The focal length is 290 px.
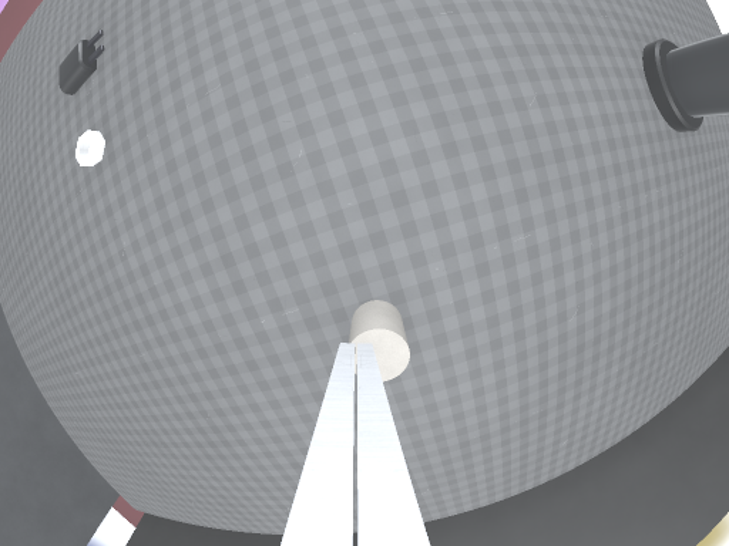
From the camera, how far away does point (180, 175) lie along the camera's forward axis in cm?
16.1

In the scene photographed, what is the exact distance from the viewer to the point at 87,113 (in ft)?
0.47

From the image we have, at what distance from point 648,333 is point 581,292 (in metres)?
0.12

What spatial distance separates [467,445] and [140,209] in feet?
1.06

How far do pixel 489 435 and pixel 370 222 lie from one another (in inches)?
8.05

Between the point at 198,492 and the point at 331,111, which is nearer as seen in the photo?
the point at 331,111

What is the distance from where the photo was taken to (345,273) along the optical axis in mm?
176

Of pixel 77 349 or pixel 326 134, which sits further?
pixel 77 349

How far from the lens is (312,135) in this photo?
0.509 ft

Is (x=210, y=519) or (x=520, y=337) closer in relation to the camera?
(x=520, y=337)

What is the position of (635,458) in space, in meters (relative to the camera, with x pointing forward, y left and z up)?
(0.207, -0.352, -0.241)

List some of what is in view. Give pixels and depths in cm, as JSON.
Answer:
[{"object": "nut", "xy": [94, 151], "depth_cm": 14.4}, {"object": "cylinder", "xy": [383, 337], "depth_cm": 14.2}]

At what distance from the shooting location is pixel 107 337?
0.646ft

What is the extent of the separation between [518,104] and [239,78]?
176mm

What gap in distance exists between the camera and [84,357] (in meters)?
0.21

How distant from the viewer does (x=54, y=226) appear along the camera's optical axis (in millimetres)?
170

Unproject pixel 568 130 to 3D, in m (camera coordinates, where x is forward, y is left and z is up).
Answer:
(0.147, -0.137, 0.096)

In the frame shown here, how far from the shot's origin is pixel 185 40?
134mm
